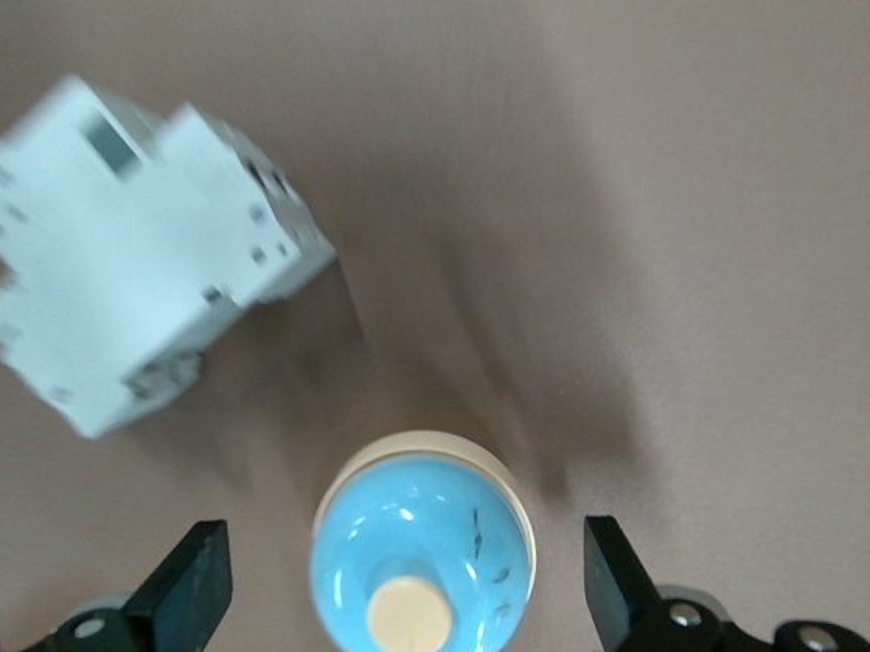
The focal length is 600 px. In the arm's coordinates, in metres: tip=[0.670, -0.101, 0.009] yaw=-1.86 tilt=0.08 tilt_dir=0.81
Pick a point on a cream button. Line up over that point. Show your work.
Cream button: at (409, 621)
Going straight down, the gripper lands at: (406, 528)
Gap right in the image ≈ 0.004 m
Gap up in the image ≈ -0.009 m
Image right, in the arm's axes = (cos(yaw), sin(yaw)) = (cos(-1.86), sin(-1.86)) = (-0.285, -0.958)
Image up, in the arm's axes = (-sin(yaw), cos(yaw)) = (0.958, -0.285)
Move = gap right × image right + gap up × image up = 0.004 × (-0.285, -0.958) + (-0.009) × (0.958, -0.285) = (-0.010, -0.001) m
New position = tip + move = (0.670, -0.101) + (-0.010, -0.001) = (0.660, -0.102) m
Length of the move = √((-0.010)² + (-0.001)²) = 0.010 m
Lined up already (within 0.02 m)? 0.010 < 0.02, so yes
